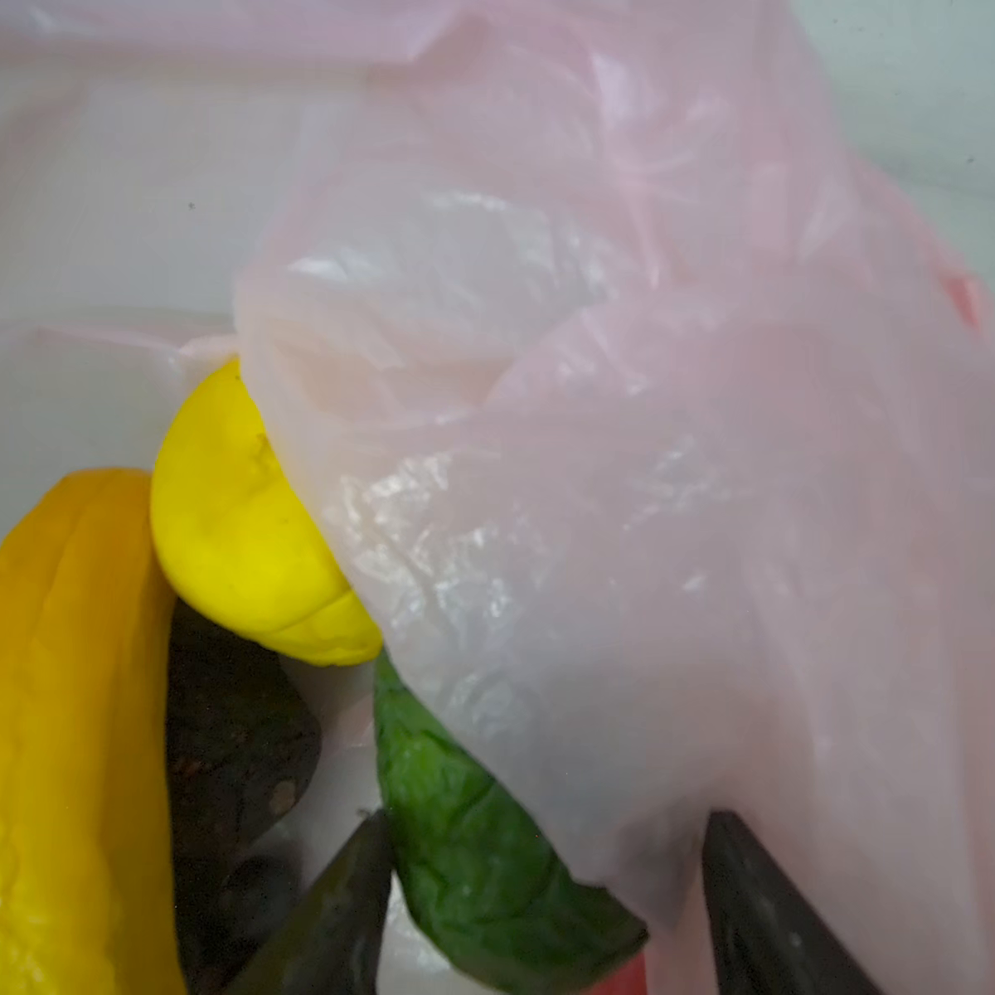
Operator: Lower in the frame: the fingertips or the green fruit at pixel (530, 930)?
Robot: In the frame, the green fruit at pixel (530, 930) appears lower than the fingertips.
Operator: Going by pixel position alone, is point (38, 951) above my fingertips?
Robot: No.
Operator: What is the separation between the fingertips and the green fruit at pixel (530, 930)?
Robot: About 12 millimeters from the green fruit at pixel (530, 930).
